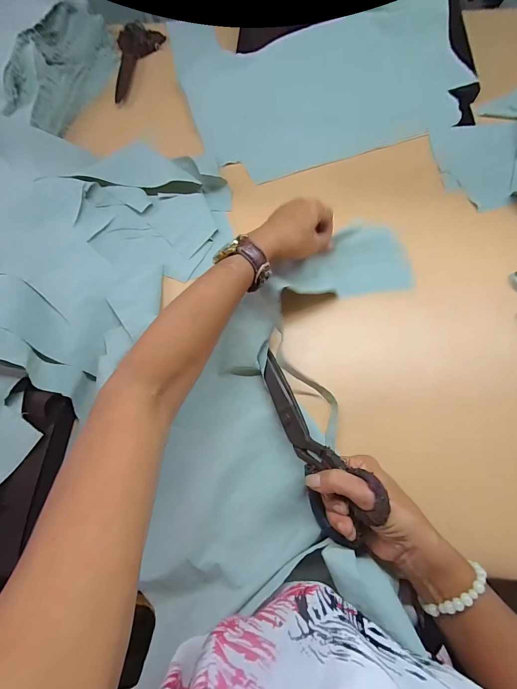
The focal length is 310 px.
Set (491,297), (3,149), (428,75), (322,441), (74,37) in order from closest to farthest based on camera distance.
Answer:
1. (322,441)
2. (491,297)
3. (3,149)
4. (428,75)
5. (74,37)

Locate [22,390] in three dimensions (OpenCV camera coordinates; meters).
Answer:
(-0.245, 0.048, 0.323)

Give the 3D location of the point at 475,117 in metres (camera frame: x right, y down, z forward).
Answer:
(0.350, -0.366, 0.502)

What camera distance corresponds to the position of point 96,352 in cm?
36.8

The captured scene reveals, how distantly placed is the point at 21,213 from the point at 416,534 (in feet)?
1.870

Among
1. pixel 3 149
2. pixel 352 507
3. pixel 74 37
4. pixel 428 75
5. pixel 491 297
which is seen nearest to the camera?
pixel 352 507

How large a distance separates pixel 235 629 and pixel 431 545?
157 millimetres

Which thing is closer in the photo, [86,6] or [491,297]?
[491,297]

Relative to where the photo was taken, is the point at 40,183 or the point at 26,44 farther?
the point at 26,44

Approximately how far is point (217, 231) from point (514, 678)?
20.07 inches

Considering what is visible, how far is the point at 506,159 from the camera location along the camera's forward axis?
45.7 cm

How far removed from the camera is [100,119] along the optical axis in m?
0.541

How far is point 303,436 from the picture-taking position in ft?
1.027

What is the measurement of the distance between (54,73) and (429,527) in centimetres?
79.3

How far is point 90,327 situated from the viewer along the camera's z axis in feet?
1.218

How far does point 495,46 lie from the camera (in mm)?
588

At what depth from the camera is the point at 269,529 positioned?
309 millimetres

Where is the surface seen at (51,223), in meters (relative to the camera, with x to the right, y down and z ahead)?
(-0.279, -0.163, 0.419)

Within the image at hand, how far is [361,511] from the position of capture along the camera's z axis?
259 mm

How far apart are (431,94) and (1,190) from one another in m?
0.651

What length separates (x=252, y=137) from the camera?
1.889 feet

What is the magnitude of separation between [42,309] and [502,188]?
2.063ft

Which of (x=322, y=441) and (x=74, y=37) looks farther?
(x=74, y=37)
